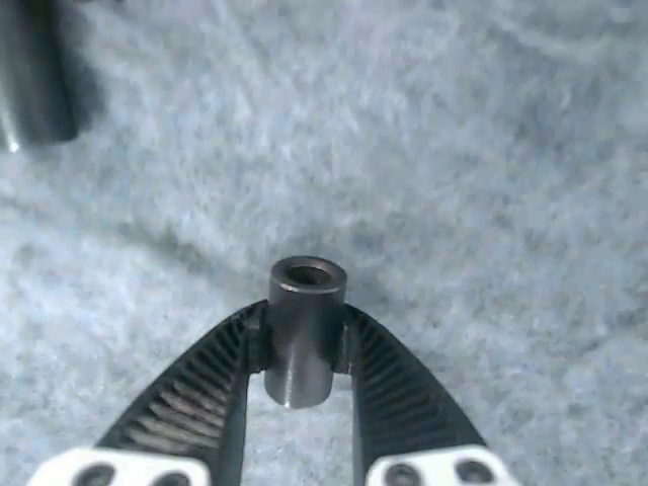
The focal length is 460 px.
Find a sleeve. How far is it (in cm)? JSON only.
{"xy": [302, 354], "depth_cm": 11.0}
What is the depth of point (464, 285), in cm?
12.6
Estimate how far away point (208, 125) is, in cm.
11.1
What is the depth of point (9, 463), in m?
0.146
